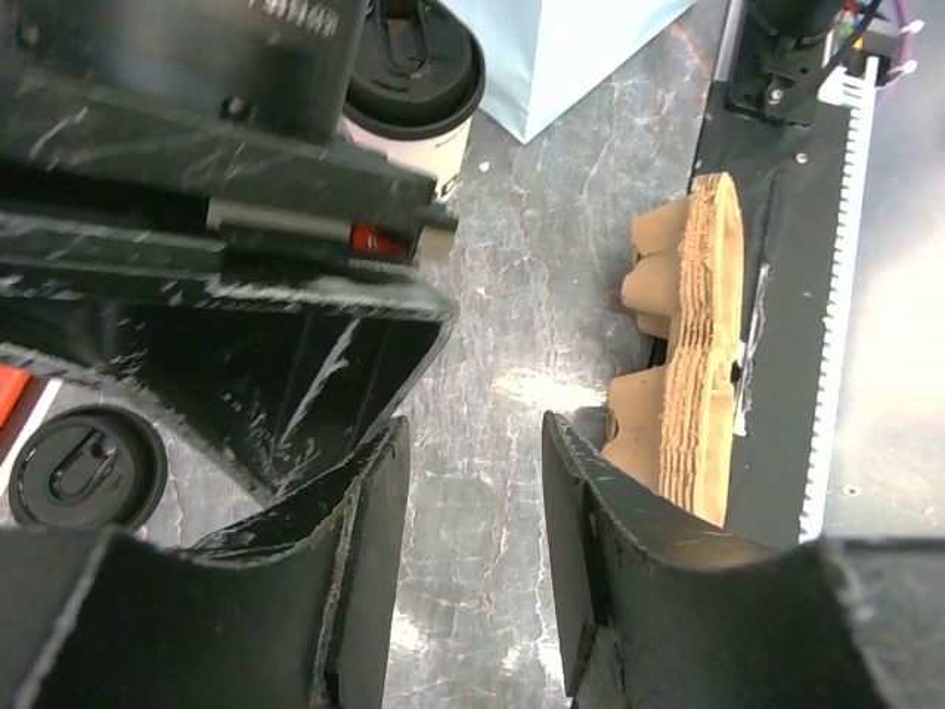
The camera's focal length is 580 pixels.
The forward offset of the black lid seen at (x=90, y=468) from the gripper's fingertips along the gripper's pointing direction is 87 mm.
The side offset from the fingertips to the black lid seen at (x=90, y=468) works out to 233 mm to the left.
